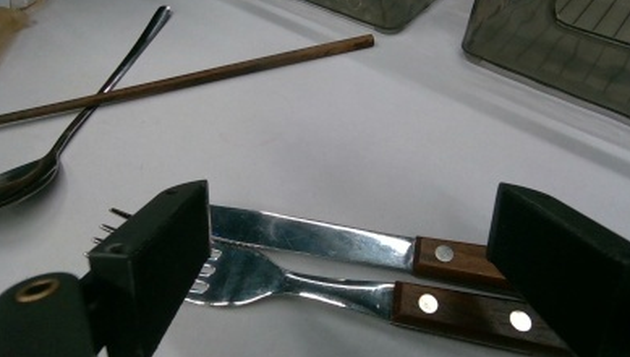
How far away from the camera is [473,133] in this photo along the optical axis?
16.0cm

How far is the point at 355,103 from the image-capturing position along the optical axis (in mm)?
178

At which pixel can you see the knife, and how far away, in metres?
[319, 239], 0.133 metres

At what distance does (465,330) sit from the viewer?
0.107 meters

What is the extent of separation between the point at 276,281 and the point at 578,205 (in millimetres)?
118

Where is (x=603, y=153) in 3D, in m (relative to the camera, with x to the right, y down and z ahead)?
(0.122, -0.011, 0.148)

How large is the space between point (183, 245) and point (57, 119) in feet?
0.561

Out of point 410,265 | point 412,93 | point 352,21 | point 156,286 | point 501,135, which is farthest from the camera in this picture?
point 352,21

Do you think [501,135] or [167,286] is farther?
[501,135]

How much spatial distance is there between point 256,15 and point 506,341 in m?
0.226

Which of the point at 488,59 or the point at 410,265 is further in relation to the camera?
the point at 488,59

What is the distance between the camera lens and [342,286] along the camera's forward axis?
0.404 feet

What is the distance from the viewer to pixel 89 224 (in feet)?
0.492

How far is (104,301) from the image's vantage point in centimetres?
5.7

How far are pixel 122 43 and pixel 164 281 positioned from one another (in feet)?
0.726

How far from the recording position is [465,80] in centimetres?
18.1

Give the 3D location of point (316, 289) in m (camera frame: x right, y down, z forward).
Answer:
(0.001, 0.039, 0.123)

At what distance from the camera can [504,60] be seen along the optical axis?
0.176m
